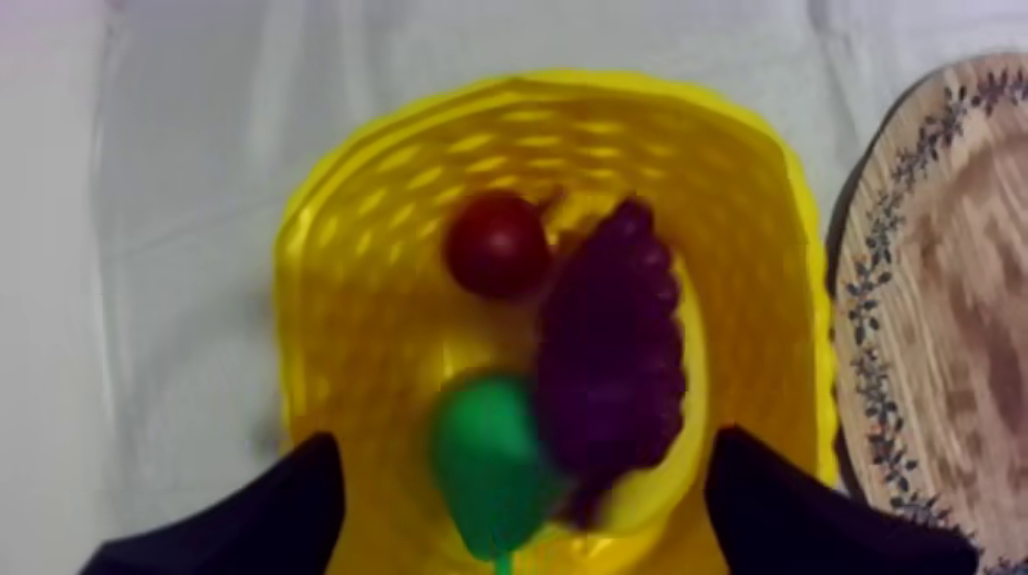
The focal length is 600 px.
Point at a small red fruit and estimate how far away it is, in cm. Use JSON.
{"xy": [497, 245], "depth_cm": 25.8}
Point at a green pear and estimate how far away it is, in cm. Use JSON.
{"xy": [487, 461], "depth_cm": 24.0}
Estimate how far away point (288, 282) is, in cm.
19.8
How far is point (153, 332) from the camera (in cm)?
33.0
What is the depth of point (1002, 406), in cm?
24.2
